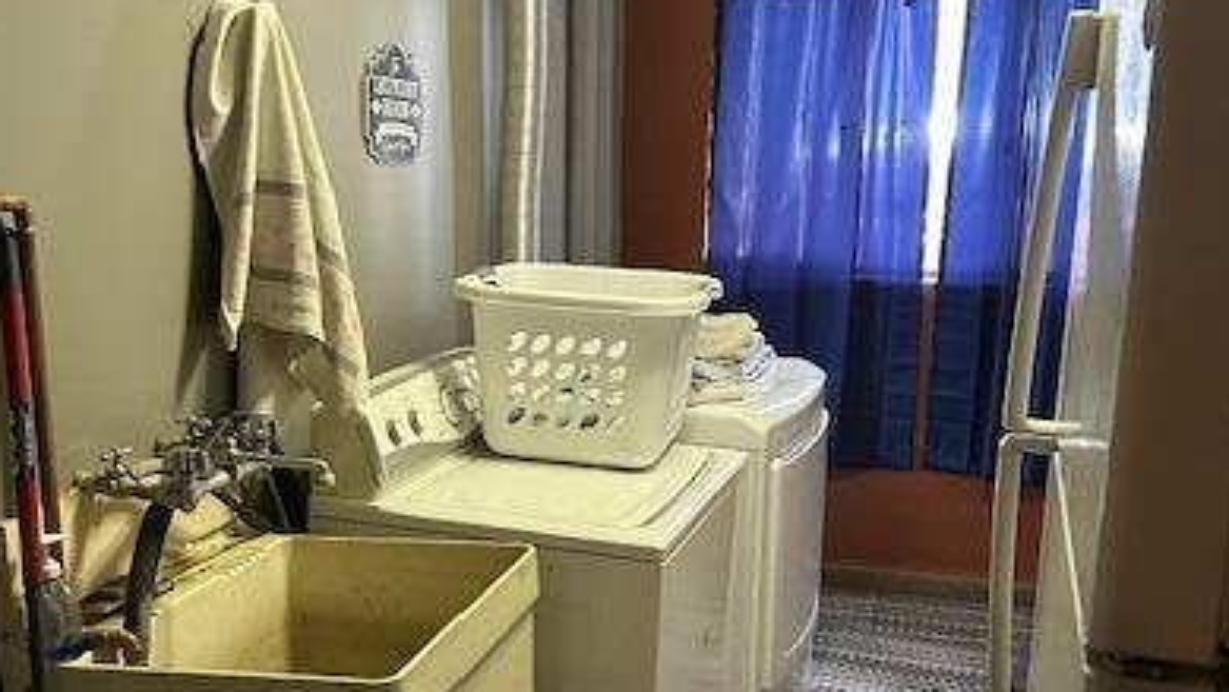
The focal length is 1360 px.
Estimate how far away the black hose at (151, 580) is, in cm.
182.0
